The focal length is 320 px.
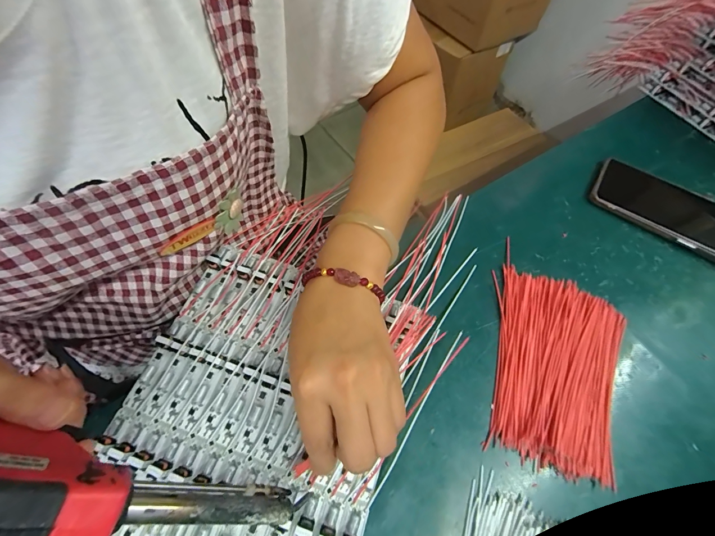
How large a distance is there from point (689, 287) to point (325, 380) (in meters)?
0.374

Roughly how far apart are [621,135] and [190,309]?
55.5 centimetres

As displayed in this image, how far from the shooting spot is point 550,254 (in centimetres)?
32.4

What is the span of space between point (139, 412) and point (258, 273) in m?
0.134

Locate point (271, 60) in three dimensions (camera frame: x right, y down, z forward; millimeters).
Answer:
(-58, -141, 219)

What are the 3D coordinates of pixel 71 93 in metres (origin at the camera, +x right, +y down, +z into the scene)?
(-0.128, -0.078, 0.145)

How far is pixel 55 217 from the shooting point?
0.155m

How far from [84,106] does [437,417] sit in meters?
0.287

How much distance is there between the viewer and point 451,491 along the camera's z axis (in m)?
0.229

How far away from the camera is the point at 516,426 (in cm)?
24.3

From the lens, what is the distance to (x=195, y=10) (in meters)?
0.161

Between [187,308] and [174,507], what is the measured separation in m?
0.156

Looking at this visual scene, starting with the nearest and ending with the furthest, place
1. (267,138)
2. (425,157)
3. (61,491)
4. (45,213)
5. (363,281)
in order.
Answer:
(61,491)
(45,213)
(363,281)
(267,138)
(425,157)

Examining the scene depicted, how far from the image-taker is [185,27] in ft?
0.521

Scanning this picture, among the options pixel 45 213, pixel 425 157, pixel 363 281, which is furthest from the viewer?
pixel 425 157

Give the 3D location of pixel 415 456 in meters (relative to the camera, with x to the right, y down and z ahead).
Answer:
(0.042, 0.139, 0.238)

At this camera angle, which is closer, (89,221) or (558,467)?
(89,221)

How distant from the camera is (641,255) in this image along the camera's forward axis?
12.95 inches

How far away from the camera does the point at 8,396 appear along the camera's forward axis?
16.1 centimetres

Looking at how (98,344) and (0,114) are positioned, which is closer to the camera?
(0,114)

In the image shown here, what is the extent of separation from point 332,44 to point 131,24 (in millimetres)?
139

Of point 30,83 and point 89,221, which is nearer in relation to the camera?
point 30,83

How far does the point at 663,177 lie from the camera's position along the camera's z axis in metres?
0.366
